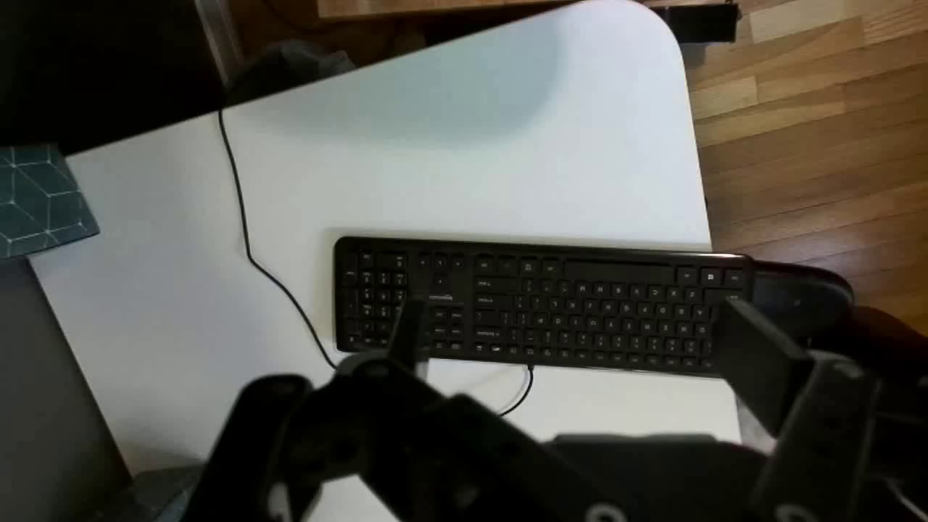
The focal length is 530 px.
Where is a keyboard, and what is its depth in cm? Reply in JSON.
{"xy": [530, 303], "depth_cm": 58.1}
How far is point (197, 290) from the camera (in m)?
0.650
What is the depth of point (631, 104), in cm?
53.2
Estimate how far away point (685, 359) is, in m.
0.572
